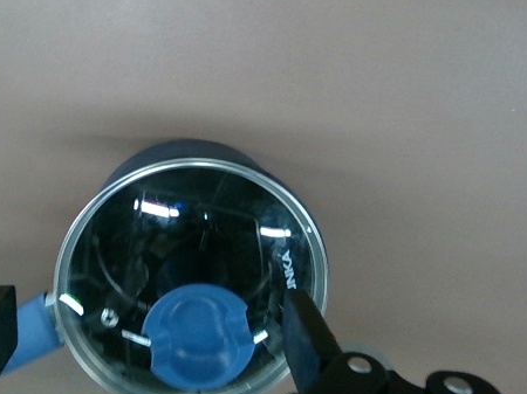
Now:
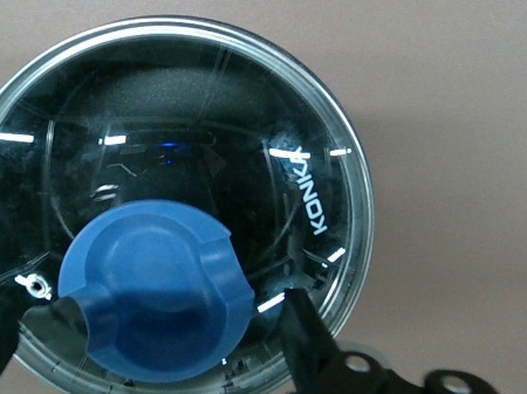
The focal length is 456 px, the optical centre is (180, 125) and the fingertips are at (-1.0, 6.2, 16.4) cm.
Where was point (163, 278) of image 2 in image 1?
[202, 328]
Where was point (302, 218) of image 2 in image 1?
[279, 280]
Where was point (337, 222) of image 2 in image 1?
[304, 281]
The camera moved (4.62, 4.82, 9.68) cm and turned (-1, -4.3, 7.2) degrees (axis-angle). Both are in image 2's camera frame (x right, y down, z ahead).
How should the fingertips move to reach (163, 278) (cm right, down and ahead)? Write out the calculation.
Match in image 1: (202, 328)
Lens distortion: small
Corrected for the turn = (202, 328) rotated by (1, 4.3, -7.2) degrees = (261, 314)
Parallax in x = 261 - 163 = 98 px
Pixels from centre = 261 - 180 = 81 px
Depth = (focal length * move right - pixels from centre * move ahead) / parallax = (456 * 4.62 - 81 * 9.68) / 98 = (2106.72 - 784.08) / 98 = 1322.64 / 98 = 13.5 cm
Right of the camera = (x - centre x) * depth / focal length = (163 - 180) * 13.5 / 456 = -0.5 cm
Down from the camera = (y - centre y) * depth / focal length = (278 - 125) * 13.5 / 456 = 4.5 cm
Offset = (right, down, depth) - fingertips = (-0.5, 4.5, 13.5) - (-1.0, 6.2, 16.4) = (0.5, -1.7, -2.9) cm
Would closing now pinch that exact spot? no
